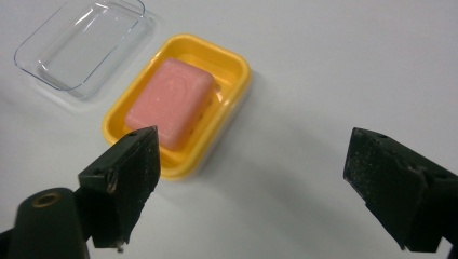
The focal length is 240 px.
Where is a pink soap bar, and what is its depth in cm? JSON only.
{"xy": [172, 100], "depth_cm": 19.8}
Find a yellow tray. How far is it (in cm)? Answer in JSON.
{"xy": [186, 48], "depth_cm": 23.6}
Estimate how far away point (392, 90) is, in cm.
23.8
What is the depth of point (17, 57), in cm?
27.7
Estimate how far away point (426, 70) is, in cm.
24.4
